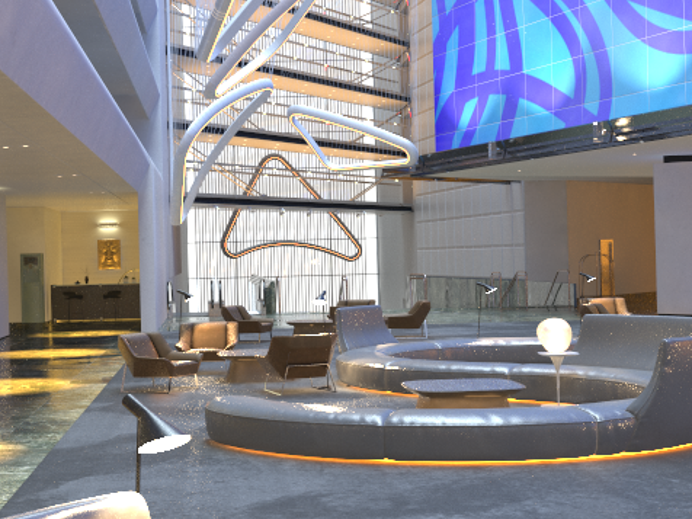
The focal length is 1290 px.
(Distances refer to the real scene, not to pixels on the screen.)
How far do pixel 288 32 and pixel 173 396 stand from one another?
16270mm

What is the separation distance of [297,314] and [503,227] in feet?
41.3

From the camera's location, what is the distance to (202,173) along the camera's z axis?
36.2 m

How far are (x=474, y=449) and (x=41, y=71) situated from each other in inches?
231

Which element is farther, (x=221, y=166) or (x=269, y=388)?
(x=221, y=166)

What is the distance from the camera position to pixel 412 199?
211ft

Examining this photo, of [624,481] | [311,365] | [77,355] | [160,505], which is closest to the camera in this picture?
[160,505]

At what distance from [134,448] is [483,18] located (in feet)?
95.0

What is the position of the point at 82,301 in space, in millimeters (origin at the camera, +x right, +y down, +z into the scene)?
(-7919, 1267, 38198)

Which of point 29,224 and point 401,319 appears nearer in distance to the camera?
point 401,319

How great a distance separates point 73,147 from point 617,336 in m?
8.45

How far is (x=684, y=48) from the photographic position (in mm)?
30326

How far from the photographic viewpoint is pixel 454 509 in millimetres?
8871

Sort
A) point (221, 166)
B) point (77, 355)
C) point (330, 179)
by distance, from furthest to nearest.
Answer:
point (330, 179) → point (221, 166) → point (77, 355)

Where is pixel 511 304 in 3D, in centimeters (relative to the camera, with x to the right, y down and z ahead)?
(604, 166, 4819)

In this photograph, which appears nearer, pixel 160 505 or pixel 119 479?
pixel 160 505

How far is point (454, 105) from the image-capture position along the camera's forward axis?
40609 millimetres

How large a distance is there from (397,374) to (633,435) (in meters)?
5.28

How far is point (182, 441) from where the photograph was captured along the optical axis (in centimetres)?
428

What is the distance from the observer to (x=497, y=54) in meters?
38.1

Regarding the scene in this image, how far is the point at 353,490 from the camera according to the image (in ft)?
31.6

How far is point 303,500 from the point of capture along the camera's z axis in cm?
924

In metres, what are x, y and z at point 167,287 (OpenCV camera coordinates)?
(-5.41, 0.84, 38.83)
